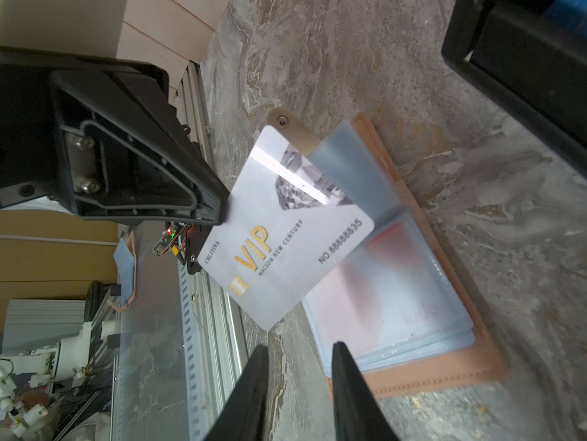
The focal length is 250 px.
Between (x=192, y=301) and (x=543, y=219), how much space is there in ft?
1.211

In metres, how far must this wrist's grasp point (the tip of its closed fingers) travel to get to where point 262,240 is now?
0.046

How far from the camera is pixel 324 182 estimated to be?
8.8 cm

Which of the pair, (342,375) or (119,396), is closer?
(342,375)

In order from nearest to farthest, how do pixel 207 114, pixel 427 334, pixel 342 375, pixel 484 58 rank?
1. pixel 342 375
2. pixel 484 58
3. pixel 427 334
4. pixel 207 114

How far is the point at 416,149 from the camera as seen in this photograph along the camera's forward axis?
14.7cm

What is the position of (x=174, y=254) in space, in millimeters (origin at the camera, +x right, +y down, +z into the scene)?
(-204, 55, 430)

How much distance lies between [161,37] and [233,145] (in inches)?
10.77

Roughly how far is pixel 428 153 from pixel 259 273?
0.116 m

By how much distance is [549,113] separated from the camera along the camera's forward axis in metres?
0.083

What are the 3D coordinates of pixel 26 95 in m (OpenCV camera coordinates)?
(-0.097, -0.042, 0.091)

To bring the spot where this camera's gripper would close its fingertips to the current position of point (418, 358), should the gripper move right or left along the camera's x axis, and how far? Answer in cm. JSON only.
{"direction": "right", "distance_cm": 6.1}

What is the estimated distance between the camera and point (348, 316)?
15.5 cm

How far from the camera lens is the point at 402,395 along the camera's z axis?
0.132 metres

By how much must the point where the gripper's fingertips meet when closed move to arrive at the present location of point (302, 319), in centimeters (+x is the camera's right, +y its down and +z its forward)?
(0.4, 2.4, 10.3)

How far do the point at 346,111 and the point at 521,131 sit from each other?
111 mm

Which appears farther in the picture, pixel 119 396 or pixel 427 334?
pixel 119 396

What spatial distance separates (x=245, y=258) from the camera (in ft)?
0.378

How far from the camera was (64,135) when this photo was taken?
0.099m

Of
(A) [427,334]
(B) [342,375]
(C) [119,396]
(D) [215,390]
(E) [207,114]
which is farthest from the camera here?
(C) [119,396]

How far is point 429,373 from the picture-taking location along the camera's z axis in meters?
0.123

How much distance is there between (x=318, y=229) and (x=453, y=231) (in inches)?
3.23

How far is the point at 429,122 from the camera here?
0.144 m

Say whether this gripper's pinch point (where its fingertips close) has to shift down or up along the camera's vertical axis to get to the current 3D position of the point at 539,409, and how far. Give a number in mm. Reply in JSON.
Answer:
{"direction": "down", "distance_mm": 23}

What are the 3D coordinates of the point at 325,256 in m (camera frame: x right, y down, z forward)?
(0.013, 0.014, 0.099)

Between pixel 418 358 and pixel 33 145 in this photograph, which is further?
pixel 418 358

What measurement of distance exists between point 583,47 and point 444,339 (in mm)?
112
